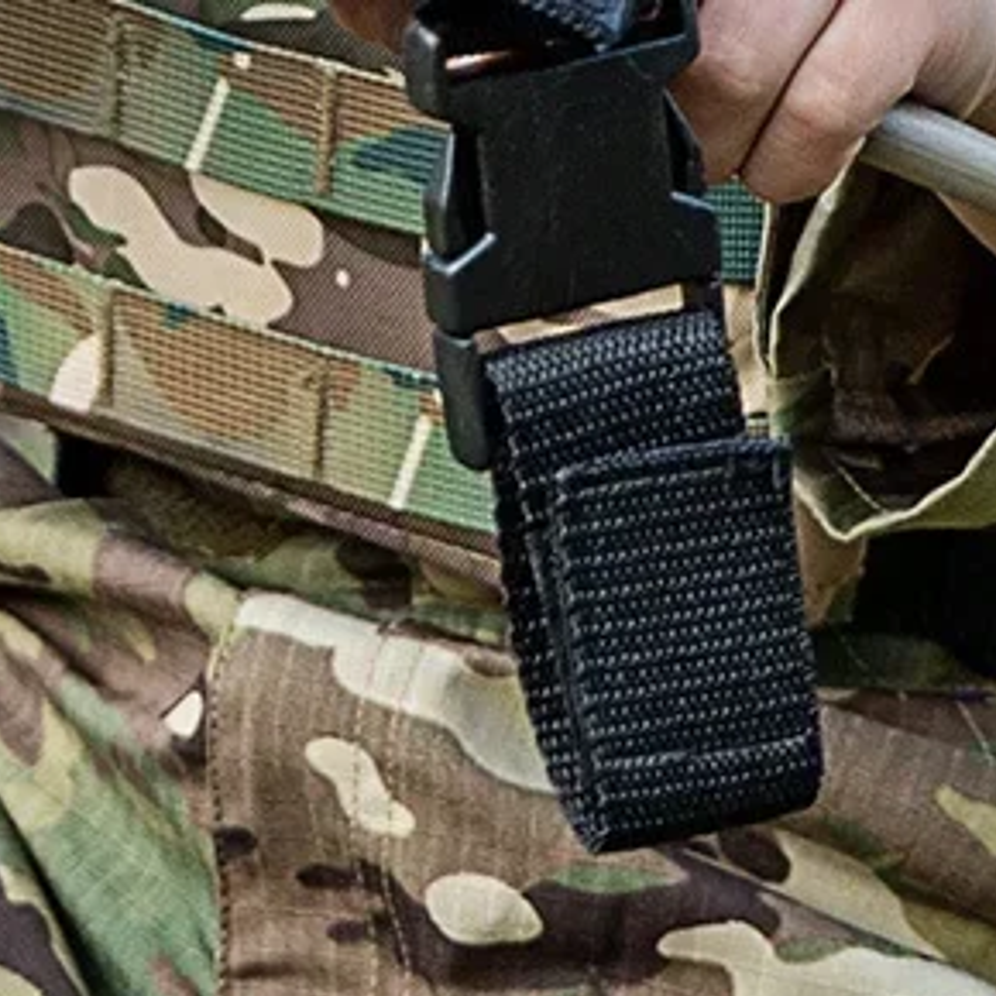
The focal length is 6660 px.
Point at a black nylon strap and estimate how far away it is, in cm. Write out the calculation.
Pixel: (654, 582)
Endpoints: (606, 327), (702, 829)
Size in the image = √((702 − 606)² + (829 − 327)²) = 511 px
Actual size ≈ 8.0 cm
Distance = focal length × actual size ÷ size in the image = 6660 × 8.0 ÷ 511 = 104.3 cm
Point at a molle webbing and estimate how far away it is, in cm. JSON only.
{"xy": [118, 352], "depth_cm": 119.4}
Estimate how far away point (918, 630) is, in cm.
116.8
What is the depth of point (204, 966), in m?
1.214
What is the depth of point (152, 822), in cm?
122.4
